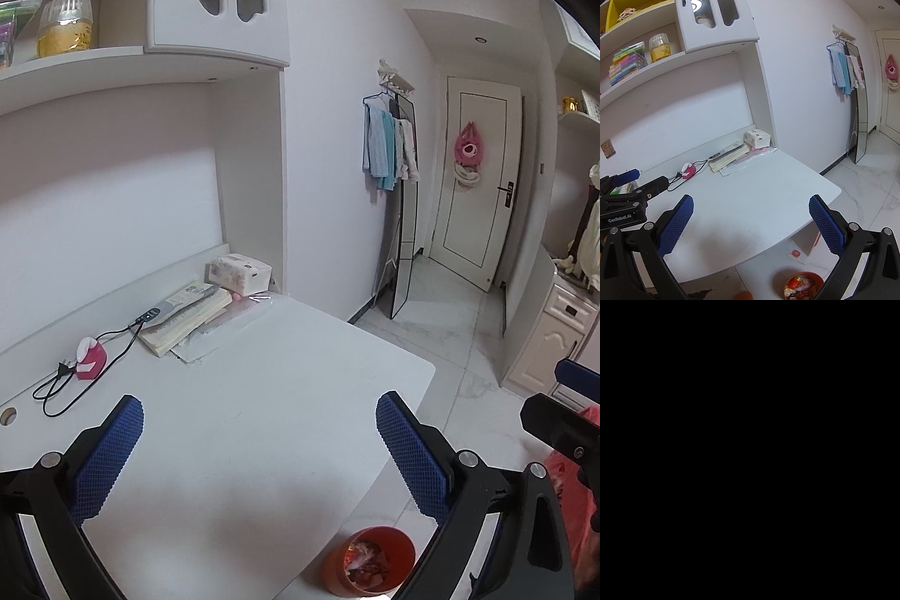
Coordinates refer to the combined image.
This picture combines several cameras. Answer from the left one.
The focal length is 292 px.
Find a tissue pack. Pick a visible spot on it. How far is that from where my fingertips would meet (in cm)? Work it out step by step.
Where the fingertips would meet: at (256, 396), depth ≈ 13.1 cm
Tissue pack: at (241, 274), depth ≈ 63.8 cm
Ahead = object depth - fingertip depth = 63.8 - 13.1 = 50.7 cm
Right of the fingertips ≈ -3.4 cm
Down from the fingertips ≈ -13.7 cm
Straight-line distance = sqrt(ahead^2 + right^2 + down^2) = sqrt(50.7^2 + (-3.4)^2 + (-13.7)^2) = 52.6 cm
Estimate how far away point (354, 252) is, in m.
1.42
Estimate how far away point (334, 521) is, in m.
0.29
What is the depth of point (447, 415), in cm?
115.8
